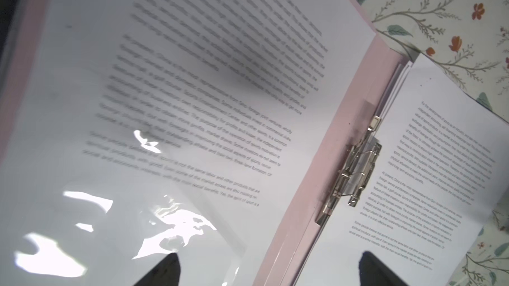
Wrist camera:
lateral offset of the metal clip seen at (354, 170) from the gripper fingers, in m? About 0.097 m right.
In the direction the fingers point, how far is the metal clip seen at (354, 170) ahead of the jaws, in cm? 11.6 cm or so.
